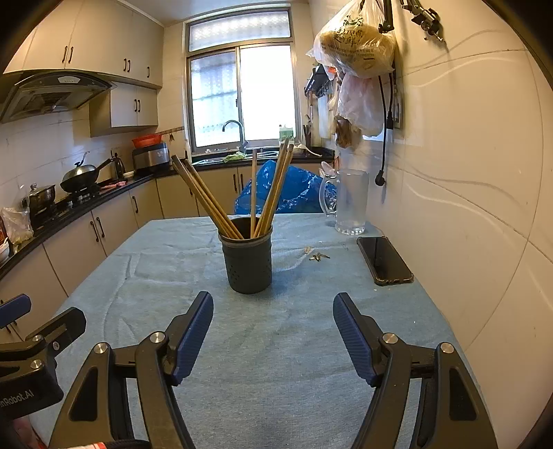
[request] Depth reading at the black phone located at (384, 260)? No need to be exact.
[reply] Around 37 centimeters.
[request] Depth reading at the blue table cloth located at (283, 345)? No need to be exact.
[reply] Around 24 centimeters.
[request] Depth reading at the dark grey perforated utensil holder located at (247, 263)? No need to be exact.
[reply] Around 30 centimeters.
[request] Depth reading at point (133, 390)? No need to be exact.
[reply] Around 16 centimeters.
